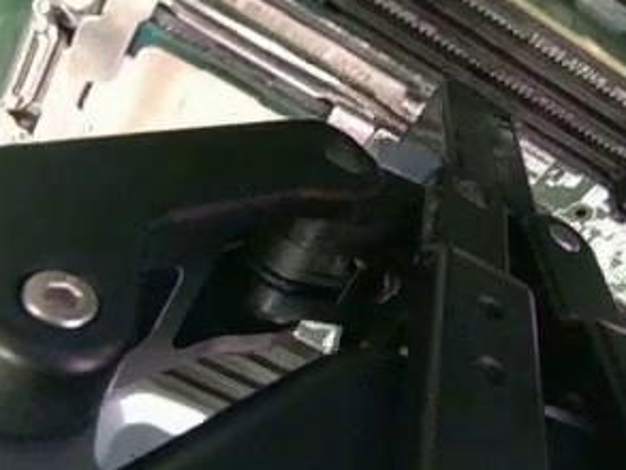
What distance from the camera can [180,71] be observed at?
17.3 cm

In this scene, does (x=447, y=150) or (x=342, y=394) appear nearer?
(x=342, y=394)

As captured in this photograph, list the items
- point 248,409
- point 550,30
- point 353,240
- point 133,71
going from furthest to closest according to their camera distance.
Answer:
1. point 133,71
2. point 550,30
3. point 353,240
4. point 248,409

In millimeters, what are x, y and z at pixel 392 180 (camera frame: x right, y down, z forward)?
(12, -8, 121)

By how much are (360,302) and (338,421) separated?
3.8cm

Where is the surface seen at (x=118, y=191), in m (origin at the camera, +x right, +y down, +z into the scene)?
(-0.020, -0.005, 0.089)

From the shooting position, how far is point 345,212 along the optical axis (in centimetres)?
10.7

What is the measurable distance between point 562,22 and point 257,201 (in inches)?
3.12

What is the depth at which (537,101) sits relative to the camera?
6.55 inches

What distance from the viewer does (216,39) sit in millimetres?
170

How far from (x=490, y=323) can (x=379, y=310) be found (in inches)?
0.81

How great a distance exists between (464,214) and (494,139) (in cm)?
3.0

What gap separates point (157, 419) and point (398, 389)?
0.594 ft

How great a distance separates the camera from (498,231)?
11.4 cm

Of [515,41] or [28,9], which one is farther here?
[28,9]

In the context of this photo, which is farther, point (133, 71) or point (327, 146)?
point (133, 71)

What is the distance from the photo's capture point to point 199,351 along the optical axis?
4.14 inches

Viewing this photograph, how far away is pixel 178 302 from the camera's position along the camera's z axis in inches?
3.92

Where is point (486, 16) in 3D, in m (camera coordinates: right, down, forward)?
(0.033, -0.042, 0.158)

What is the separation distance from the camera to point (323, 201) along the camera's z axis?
0.104 m

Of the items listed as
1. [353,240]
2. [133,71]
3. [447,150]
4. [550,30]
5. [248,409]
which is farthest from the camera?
[133,71]

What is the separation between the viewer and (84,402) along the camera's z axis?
0.074 metres

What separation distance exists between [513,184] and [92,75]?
9.4 cm
